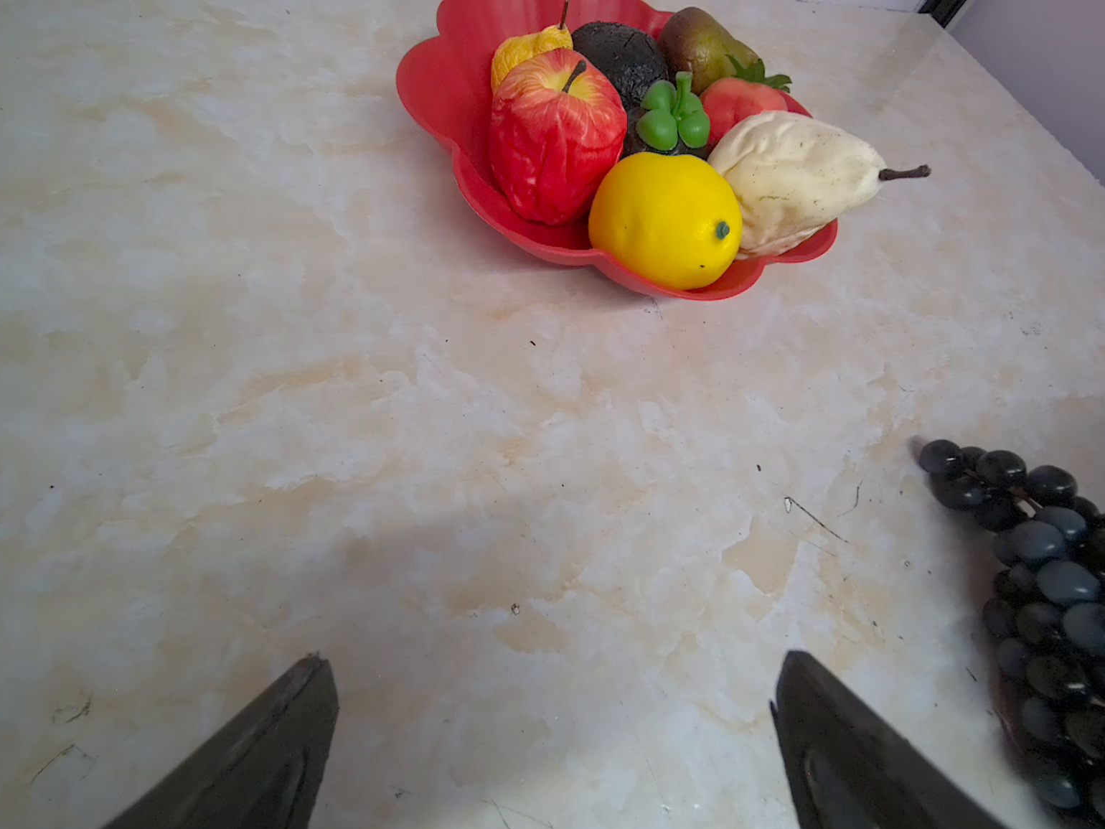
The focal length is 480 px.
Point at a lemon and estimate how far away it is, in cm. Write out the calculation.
Location: (666, 219)
Opposite edges: (603, 180), (737, 254)
Apparent size = sqrt((737 - 603)**2 + (254 - 180)**2) = 153 px
True size ~ 7.0 cm
Depth = focal length * true size / apparent size = 480 * 7.0 / 153 = 22.0 cm
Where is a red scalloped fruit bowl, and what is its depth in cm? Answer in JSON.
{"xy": [443, 74], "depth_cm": 26.2}
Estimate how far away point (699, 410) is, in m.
0.25
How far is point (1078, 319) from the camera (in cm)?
36.7
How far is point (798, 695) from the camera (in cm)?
8.8
